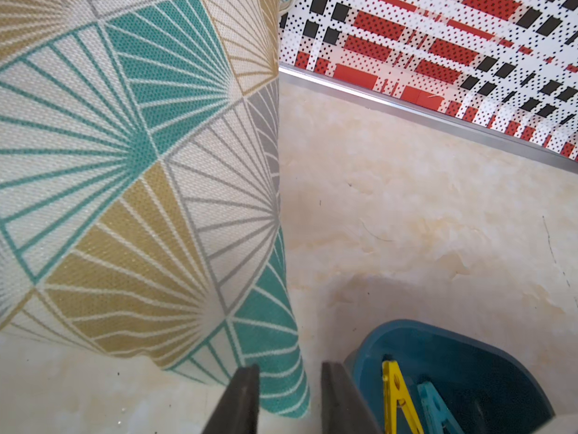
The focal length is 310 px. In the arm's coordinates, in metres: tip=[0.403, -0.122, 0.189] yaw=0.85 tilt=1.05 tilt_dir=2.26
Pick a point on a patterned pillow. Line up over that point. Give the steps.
Patterned pillow: at (58, 201)
Spot straight below the gripper: (227, 400)
Gap right in the image ≈ -0.091 m
Gap up in the image ≈ 0.063 m
Image right, in the arm's axes = (cos(yaw), sin(yaw)) = (cos(0.85), sin(0.85)) = (0.660, 0.751)
Image up, in the arm's axes = (-sin(yaw), cos(yaw)) = (-0.751, 0.660)
Move = gap right × image right + gap up × image up = -0.091 × (0.660, 0.751) + 0.063 × (-0.751, 0.660) = (-0.107, -0.027) m
Target = tip + move = (0.403, -0.122) + (-0.107, -0.027) = (0.296, -0.149) m
Distance to move = √((-0.107)² + (-0.027)²) = 0.110 m
Lined up already (within 0.02 m)? 0.110 ≥ 0.02, so no
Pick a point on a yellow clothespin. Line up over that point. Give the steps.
Yellow clothespin: at (396, 397)
Spot straight below the gripper: (227, 400)
Gap right in the image ≈ 0.145 m
Gap up in the image ≈ 0.003 m
Image right, in the arm's axes = (cos(yaw), sin(yaw)) = (cos(0.85), sin(0.85)) = (0.660, 0.751)
Image up, in the arm's axes = (-sin(yaw), cos(yaw)) = (-0.751, 0.660)
Move = gap right × image right + gap up × image up = 0.145 × (0.660, 0.751) + 0.003 × (-0.751, 0.660) = (0.093, 0.111) m
Target = tip + move = (0.403, -0.122) + (0.093, 0.111) = (0.496, -0.011) m
Distance to move = √(0.093² + 0.111²) = 0.145 m
Lined up already (within 0.02 m)? 0.145 ≥ 0.02, so no
